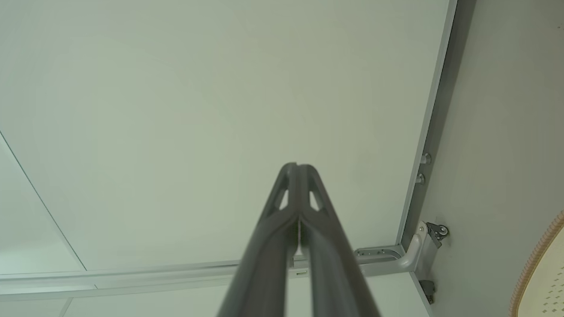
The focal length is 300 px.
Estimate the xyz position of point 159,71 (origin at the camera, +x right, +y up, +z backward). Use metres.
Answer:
(-0.308, 0.217, -0.728)

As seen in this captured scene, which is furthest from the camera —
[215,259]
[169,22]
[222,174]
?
[215,259]

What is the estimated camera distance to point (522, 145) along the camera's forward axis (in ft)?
1.952

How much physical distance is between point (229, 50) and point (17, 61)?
0.521 meters

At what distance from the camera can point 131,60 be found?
0.711 m

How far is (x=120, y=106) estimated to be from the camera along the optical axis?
77.2 cm

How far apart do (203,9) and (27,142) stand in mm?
634

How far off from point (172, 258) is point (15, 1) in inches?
34.88

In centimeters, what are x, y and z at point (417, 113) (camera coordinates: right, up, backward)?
(38.4, 12.6, -82.2)

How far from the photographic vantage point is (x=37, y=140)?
0.813m

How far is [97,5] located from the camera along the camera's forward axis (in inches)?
25.33

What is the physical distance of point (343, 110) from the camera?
31.83 inches

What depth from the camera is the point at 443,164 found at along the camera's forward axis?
892 mm

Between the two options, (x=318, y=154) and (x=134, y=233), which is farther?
(x=134, y=233)

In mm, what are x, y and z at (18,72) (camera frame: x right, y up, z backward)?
(-660, 215, -711)

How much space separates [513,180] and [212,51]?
0.752 m

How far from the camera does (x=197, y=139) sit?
0.835 metres

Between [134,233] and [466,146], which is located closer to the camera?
[466,146]

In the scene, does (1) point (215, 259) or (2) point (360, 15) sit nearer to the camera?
(2) point (360, 15)

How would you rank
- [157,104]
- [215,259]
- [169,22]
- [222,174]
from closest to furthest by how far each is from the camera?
[169,22] < [157,104] < [222,174] < [215,259]

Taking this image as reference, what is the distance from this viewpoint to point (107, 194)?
0.926 metres

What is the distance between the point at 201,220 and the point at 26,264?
0.656m

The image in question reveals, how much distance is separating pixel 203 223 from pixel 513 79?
95.4 centimetres
